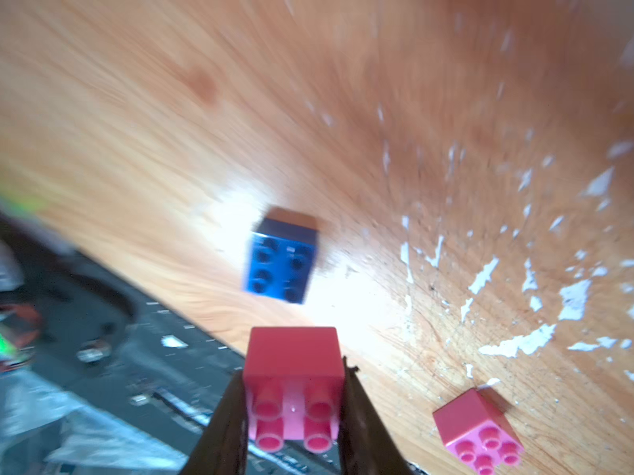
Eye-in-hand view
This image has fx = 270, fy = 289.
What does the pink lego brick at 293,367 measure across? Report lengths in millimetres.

29 mm

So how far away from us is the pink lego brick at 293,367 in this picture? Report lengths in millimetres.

79 mm

